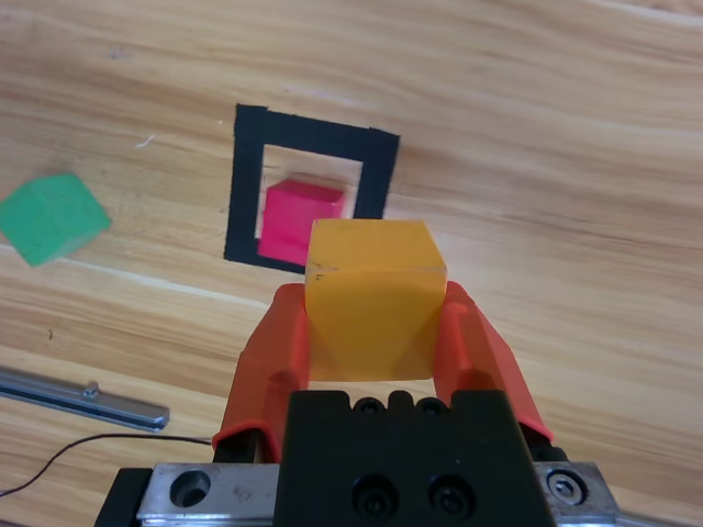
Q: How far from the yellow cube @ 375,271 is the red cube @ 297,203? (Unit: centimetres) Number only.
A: 12.8
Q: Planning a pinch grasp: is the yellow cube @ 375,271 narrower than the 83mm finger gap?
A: Yes
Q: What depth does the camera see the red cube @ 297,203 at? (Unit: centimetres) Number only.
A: 23.7
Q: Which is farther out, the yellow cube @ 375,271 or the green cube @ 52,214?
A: green cube
